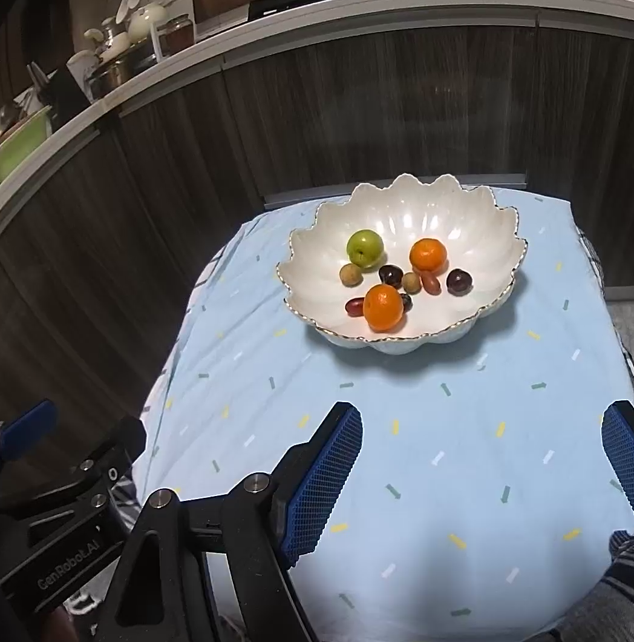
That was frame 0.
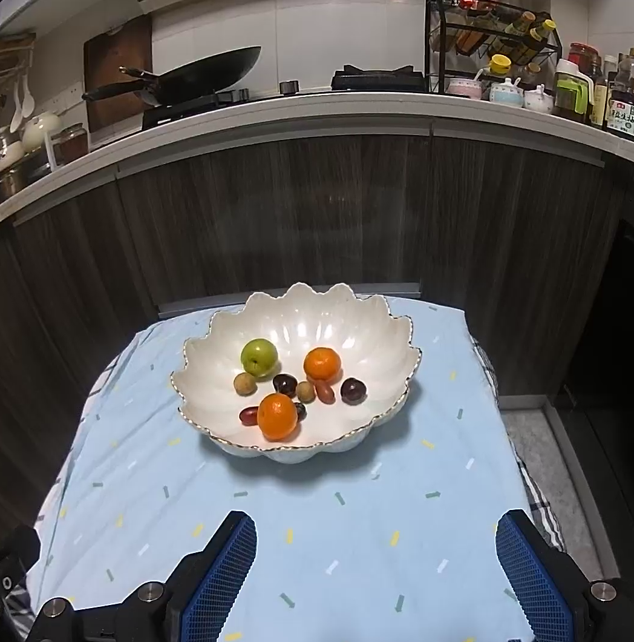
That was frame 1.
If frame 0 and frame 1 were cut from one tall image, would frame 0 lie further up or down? down
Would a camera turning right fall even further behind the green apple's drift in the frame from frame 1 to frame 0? no
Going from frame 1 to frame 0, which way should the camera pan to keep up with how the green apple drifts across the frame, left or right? right
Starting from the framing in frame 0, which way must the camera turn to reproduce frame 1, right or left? right
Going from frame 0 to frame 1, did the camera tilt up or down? up
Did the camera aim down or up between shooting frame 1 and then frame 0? down
